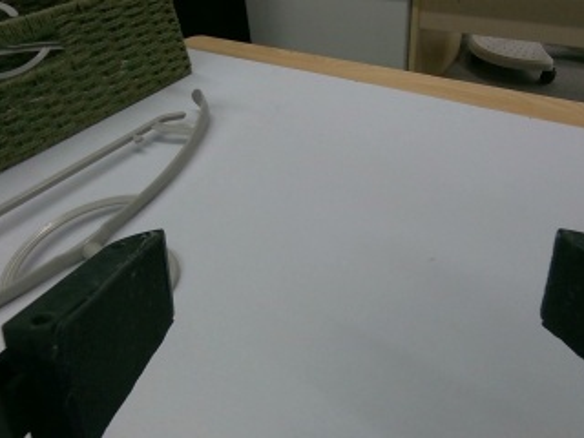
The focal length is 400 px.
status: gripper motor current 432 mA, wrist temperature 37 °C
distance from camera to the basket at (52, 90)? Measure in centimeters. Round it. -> 43
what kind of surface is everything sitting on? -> it's a flat white tabletop with a light wood edge.
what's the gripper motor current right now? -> the gripper motor current is 432 mA.
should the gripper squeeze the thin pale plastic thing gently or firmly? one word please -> gently
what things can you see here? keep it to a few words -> woven basket, pale plastic hanger, dark gripper jaws, table
